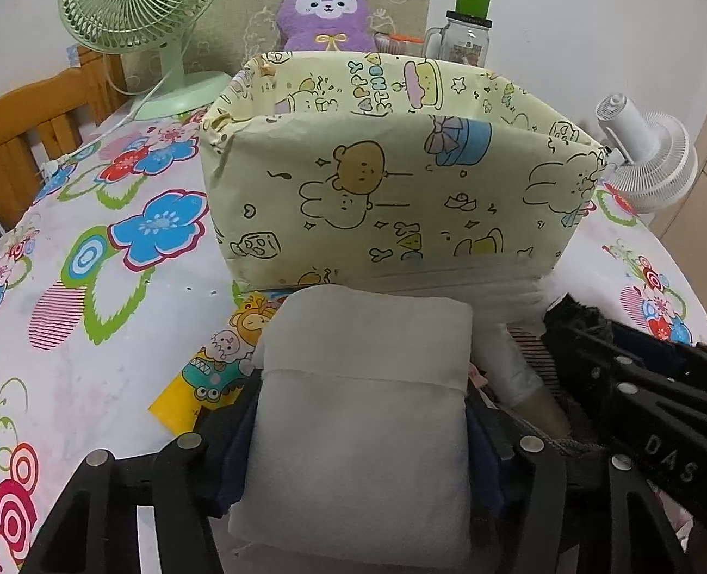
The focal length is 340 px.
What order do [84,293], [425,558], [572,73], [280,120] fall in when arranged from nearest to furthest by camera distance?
[425,558] → [280,120] → [84,293] → [572,73]

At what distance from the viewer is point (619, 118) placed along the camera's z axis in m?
0.454

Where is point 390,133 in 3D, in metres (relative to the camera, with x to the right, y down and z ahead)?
(0.013, -0.055, 0.110)

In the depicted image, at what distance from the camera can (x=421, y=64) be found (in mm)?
214

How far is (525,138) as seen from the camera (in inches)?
4.62

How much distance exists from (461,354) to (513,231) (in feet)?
0.291

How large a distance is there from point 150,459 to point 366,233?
0.122 metres

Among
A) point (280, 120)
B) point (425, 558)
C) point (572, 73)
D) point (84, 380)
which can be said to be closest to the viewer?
point (425, 558)

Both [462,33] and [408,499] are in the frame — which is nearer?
[408,499]

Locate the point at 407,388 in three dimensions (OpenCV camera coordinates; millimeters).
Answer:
(16, 31, 98)

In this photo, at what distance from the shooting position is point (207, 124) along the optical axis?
103mm

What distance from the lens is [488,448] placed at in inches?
2.95

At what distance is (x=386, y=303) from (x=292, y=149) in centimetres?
6.4

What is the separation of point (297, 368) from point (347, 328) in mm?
21

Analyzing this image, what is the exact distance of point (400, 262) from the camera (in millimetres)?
168

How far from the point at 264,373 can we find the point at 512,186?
5.07 inches

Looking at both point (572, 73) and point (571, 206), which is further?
point (572, 73)

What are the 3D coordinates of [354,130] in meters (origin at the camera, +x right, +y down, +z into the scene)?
(0.000, -0.055, 0.108)

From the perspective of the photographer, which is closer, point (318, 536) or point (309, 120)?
point (318, 536)

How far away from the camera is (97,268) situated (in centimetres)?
18.5

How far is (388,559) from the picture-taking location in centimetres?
7.1

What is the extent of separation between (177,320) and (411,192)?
5.40 inches

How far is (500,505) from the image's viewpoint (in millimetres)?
60
